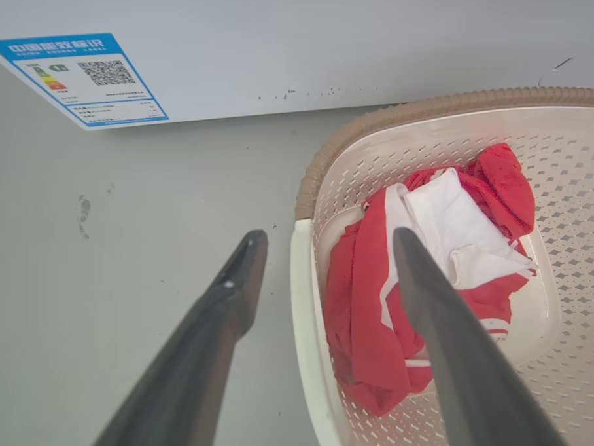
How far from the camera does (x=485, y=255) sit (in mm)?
278

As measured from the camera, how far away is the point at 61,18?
0.196 m

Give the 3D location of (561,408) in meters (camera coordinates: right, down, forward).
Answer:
(0.239, 0.170, 0.257)

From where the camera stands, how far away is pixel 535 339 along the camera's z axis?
33.0 cm

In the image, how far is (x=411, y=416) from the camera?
28.1 centimetres

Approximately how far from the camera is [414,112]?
21.5 cm

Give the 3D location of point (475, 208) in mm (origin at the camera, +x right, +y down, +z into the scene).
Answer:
(163, -13, 276)

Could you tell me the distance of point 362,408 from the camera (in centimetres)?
27.4

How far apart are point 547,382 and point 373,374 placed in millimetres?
193

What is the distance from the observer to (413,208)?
27.2cm

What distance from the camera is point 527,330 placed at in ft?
1.089

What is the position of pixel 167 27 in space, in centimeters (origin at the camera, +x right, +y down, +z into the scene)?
(-8.2, -12.5, 21.1)

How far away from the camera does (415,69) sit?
26.6cm

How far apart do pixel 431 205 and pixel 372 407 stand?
18.3cm
